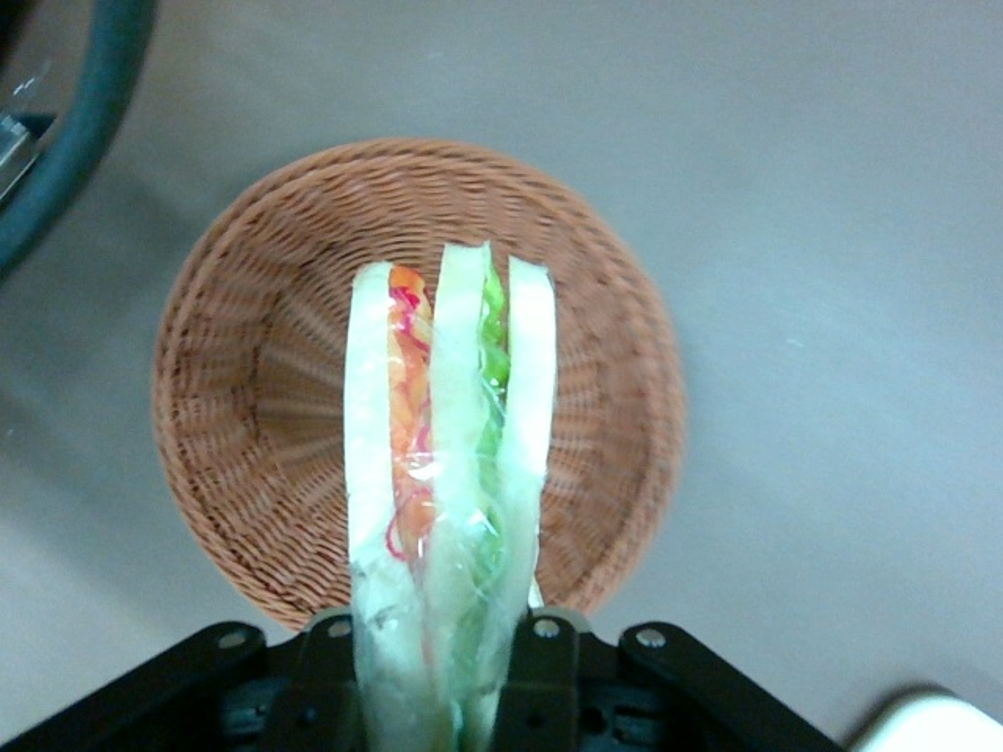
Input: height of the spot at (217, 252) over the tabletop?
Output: Measured up from the tabletop, the spot at (217, 252) is at 0.054 m.
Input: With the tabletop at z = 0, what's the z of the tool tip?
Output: The tool tip's height over the tabletop is 0.217 m.
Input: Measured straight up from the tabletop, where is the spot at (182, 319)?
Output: Relative to the tabletop, the height of the spot at (182, 319) is 0.054 m.
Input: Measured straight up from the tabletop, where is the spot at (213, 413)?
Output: Relative to the tabletop, the height of the spot at (213, 413) is 0.032 m.
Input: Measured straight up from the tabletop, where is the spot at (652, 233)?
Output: Measured up from the tabletop, the spot at (652, 233) is at 0.000 m.
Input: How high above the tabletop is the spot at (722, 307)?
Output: The spot at (722, 307) is 0.000 m above the tabletop.
